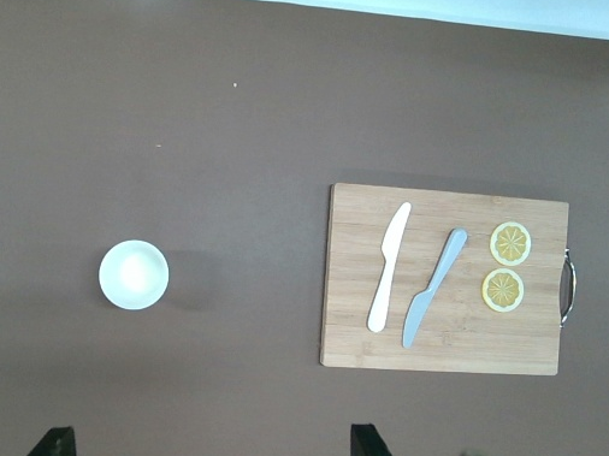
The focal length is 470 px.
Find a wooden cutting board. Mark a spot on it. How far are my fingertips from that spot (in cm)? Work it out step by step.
Where the fingertips would meet: at (213, 432), depth ≈ 16.4 cm
Wooden cutting board: at (463, 336), depth ≈ 62.2 cm
Forward = object depth - fingertip depth = 62.2 - 16.4 = 45.8 cm
Right of the fingertips ≈ 30.6 cm
Down from the fingertips ≈ 3.9 cm
Straight-line distance = √(forward² + right² + down²) = √(45.8² + 30.6² + 3.9²) = 55.2 cm
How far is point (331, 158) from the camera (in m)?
0.614
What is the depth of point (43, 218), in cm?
58.3
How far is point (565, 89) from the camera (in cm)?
64.2
